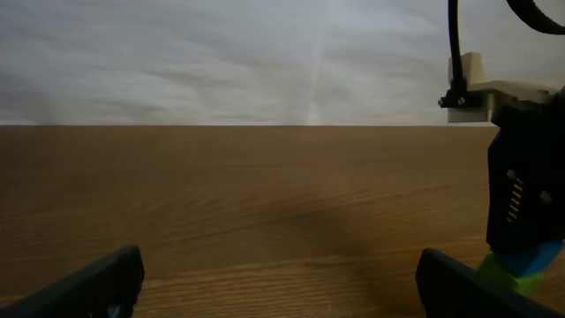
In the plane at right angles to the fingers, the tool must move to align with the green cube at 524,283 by 185 mm to the right and 108 mm down.
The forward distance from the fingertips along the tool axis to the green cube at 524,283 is 93 mm.
